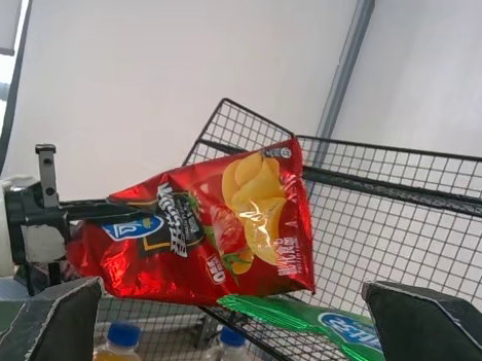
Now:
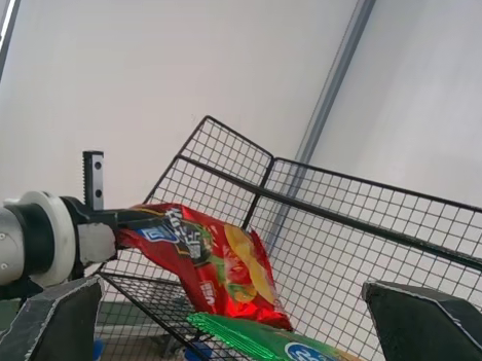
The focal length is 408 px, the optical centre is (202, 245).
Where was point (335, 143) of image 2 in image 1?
[354, 112]
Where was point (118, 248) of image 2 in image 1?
moved
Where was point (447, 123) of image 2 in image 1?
[473, 76]
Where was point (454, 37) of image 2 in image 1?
out of view
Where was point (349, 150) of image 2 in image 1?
[370, 117]
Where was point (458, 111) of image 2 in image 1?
out of view
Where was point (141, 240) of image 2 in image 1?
moved
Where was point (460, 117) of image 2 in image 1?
out of view
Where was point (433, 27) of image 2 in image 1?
out of view
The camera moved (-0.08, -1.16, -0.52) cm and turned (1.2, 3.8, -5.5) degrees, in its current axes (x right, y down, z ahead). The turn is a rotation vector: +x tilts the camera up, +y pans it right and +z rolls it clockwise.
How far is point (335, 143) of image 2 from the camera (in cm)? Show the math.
Match in image 1: (354, 112)
Lens distortion: small
Without the rotation = (354, 112) rotated by (-1.2, -3.8, 5.5) degrees = (334, 138)
Disparity in y = 138 - 143 = -5 px, too small to triangulate
Depth by eye ~ 92.6 cm
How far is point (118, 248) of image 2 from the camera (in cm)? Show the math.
Match in image 1: it moved, so can't triangulate
Depth by eye ~ 32.4 cm
